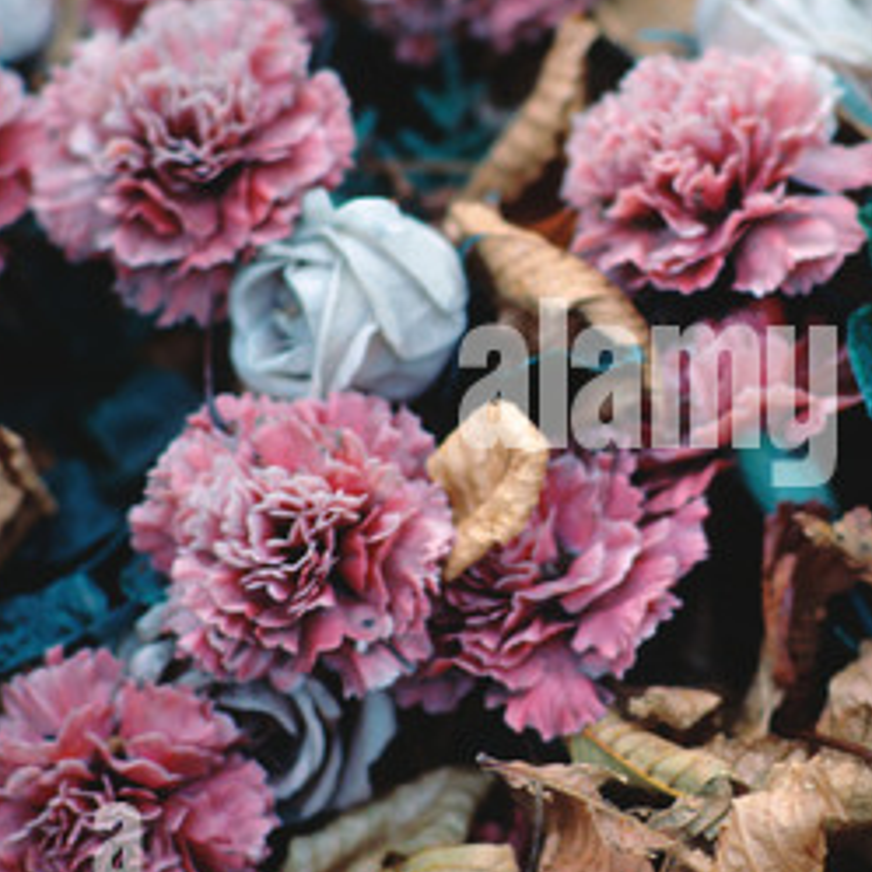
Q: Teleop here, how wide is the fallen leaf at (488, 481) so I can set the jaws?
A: 0.025 meters
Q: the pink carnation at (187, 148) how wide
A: 0.073 meters
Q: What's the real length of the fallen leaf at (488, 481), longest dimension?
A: 0.040 meters
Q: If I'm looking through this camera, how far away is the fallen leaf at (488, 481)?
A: 0.496 meters
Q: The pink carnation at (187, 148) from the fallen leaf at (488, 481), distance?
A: 0.108 meters
